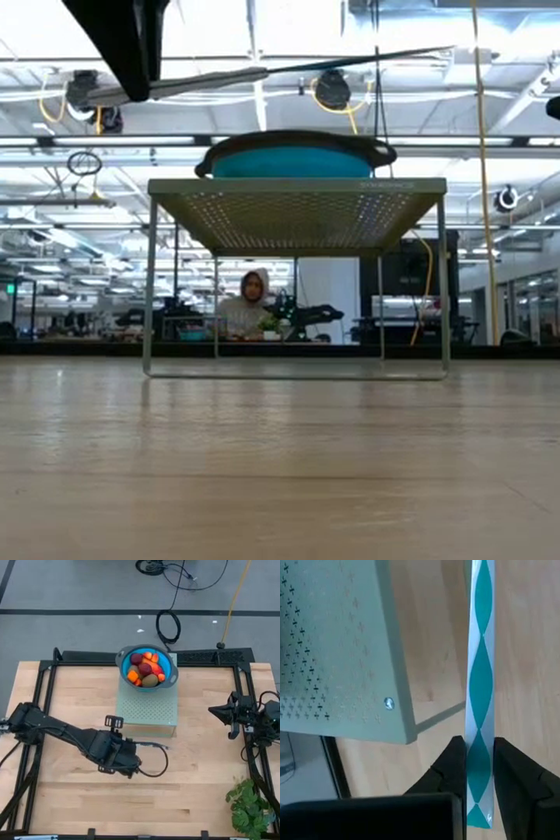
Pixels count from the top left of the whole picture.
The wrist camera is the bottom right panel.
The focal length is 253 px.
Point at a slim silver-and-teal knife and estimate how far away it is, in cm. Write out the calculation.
Position in the image: (480, 653)
Opposite edges: (467, 694), (494, 694)
Apparent size = 494 - 467 = 27 px
Actual size ≈ 1.1 cm
Distance from the camera = focal length × actual size / apparent size = 253 × 1.1 / 27 = 10.3 cm
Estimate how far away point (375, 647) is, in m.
0.168
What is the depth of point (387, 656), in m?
0.166
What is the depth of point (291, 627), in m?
0.209
